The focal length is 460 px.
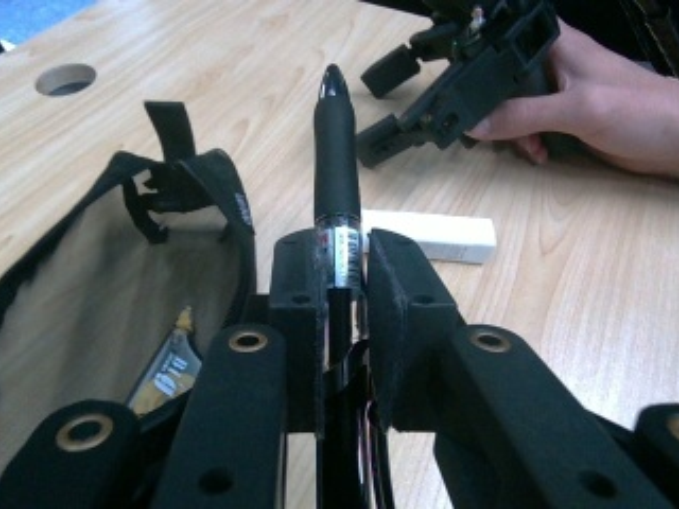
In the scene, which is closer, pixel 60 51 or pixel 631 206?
pixel 631 206

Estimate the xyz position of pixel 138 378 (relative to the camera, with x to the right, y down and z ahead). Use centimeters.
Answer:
(-9.2, 5.7, 20.2)

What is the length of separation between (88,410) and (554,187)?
315 mm

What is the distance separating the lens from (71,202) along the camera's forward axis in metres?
0.281

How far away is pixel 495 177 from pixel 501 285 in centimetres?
8.9

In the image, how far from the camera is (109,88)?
0.361 meters

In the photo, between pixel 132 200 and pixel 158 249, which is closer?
pixel 132 200

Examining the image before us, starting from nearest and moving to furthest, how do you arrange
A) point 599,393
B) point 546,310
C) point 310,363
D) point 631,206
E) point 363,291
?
point 310,363 < point 363,291 < point 599,393 < point 546,310 < point 631,206

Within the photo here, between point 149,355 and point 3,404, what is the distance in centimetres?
7.6

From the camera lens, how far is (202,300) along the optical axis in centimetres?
24.2

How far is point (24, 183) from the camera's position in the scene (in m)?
0.290

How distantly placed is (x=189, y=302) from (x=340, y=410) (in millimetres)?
172

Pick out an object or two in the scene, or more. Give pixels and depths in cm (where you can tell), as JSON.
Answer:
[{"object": "pouch", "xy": [94, 297], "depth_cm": 24.0}, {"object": "black pen", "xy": [336, 138]}]

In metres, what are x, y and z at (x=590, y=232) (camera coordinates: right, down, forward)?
(0.150, -0.013, 0.290)

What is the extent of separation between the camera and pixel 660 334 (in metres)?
0.249

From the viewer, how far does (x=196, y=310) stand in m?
0.237

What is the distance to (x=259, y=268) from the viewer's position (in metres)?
0.258

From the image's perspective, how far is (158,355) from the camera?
0.689 ft
